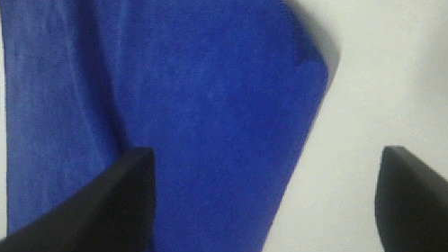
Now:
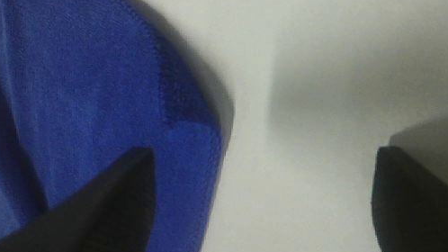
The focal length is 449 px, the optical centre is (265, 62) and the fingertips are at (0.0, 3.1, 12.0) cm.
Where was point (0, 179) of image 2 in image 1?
[93, 126]
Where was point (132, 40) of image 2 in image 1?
[259, 10]
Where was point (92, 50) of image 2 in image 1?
[215, 21]
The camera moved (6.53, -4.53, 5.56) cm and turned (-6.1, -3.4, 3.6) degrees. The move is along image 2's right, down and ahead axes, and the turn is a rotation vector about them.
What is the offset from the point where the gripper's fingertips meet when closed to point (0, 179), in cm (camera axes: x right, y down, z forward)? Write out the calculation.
Match in image 1: (93, 126)
Lens distortion: small
Corrected for the turn = (93, 126) rotated by (6.1, 3.4, -3.6) degrees = (127, 86)
Parallax in x = 127 − 0 = 127 px
Pixels from centre = 127 − 265 = -138 px
Depth = (focal length × move right − pixels from centre × move ahead) / parallax = (449 × 6.53 − (-138) × 5.56) / 127 = (2931.97 − (-767.28)) / 127 = 3699.25 / 127 = 29.1 cm
Right of the camera ≈ -17.0 cm
Down from the camera ≈ 7.5 cm
From the fingertips = (right, down, depth) − fingertips = (-17.0, 7.5, 29.1) − (0.0, 3.1, 12.0) = (-17.0, 4.4, 17.1) cm
Would the fingertips close on that exact spot? no
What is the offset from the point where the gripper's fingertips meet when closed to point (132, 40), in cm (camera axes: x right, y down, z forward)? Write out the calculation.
Match in image 1: (259, 10)
Lens distortion: small
Corrected for the turn = (259, 10) rotated by (6.1, 3.4, -3.6) degrees = (281, -40)
Parallax in x = 281 − 132 = 149 px
Pixels from centre = 281 − 265 = 16 px
Depth = (focal length × move right − pixels from centre × move ahead) / parallax = (449 × 6.53 − 16 × 5.56) / 149 = (2931.97 − 88.96) / 149 = 2843.01 / 149 = 19.1 cm
Right of the camera = (x − centre x) × depth / focal length = (132 − 265) × 19.1 / 449 = -5.7 cm
Down from the camera = (y − centre y) × depth / focal length = (40 − 62) × 19.1 / 449 = -0.9 cm
From the fingertips = (right, down, depth) − fingertips = (-5.7, -0.9, 19.1) − (0.0, 3.1, 12.0) = (-5.7, -4.0, 7.1) cm
Would the fingertips close on that exact spot? no
